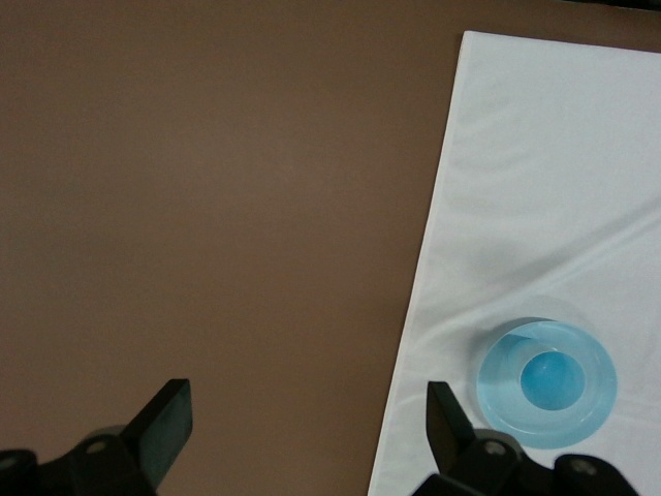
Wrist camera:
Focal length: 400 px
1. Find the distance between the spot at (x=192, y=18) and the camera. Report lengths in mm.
565 mm.
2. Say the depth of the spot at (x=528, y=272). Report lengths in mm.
554 mm.
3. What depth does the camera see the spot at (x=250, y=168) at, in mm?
579 mm.
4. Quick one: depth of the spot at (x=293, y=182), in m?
0.574 m.
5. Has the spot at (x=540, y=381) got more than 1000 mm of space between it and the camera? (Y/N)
N.
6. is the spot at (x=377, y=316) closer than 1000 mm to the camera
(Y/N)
Y.
